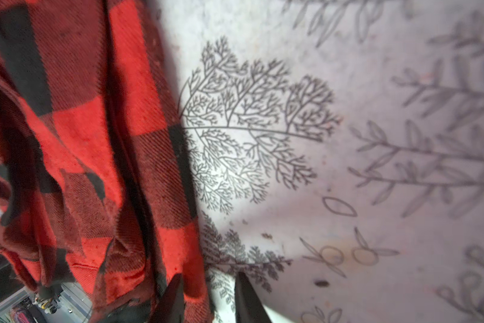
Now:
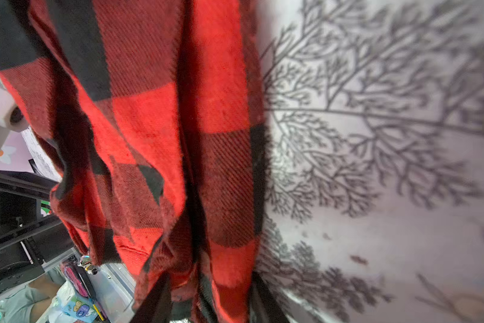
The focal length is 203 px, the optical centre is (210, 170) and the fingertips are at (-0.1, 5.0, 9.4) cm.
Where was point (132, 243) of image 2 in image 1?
[84, 258]
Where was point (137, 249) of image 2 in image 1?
[89, 265]
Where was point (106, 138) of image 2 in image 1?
[56, 151]
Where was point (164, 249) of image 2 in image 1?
[117, 245]
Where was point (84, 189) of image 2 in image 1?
[32, 211]
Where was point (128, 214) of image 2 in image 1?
[79, 224]
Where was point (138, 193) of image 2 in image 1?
[88, 202]
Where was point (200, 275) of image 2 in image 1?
[155, 273]
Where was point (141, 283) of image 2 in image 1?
[99, 287]
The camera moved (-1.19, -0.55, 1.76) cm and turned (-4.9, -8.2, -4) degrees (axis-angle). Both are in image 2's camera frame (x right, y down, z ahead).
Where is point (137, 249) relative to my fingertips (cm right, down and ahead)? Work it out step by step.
Same point in image 1: (89, 265)
Lens distortion: small
Without the rotation = (89, 265) rotated by (4.9, 8.2, 4) degrees = (124, 232)
Shift in y = 232 - 249 = -17 px
Pixels from centre = 232 - 170 = 62 px
Depth = (focal length × move down - pixels from centre × move ahead) / shift = (203 × (-0.55) - 62 × 1.76) / (-17) = (-111.65 - 109.12) / (-17) = -220.77 / (-17) = 13.0 cm
Right of the camera ≈ -4.7 cm
Down from the camera ≈ 4.7 cm
From the fingertips = (right, down, depth) - fingertips = (-4.7, 4.7, 13.0) - (-0.1, 5.0, 9.4) = (-4.6, -0.3, 3.6) cm
Between the fingers? no
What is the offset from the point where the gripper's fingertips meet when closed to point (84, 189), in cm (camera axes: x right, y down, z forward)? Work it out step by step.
Same point in image 1: (32, 211)
Lens distortion: small
Without the rotation = (32, 211) rotated by (4.9, 8.2, 4) degrees = (78, 180)
Shift in y = 180 - 189 = -9 px, too small to triangulate
Depth ≈ 14.2 cm
Right of the camera = (x - centre x) × depth / focal length = (84 - 210) × 14.2 / 203 = -8.8 cm
Down from the camera = (y - centre y) × depth / focal length = (189 - 170) × 14.2 / 203 = 1.3 cm
From the fingertips = (right, down, depth) - fingertips = (-8.8, 1.3, 14.2) - (-0.1, 5.0, 9.4) = (-8.7, -3.7, 4.8) cm
Between the fingers? no
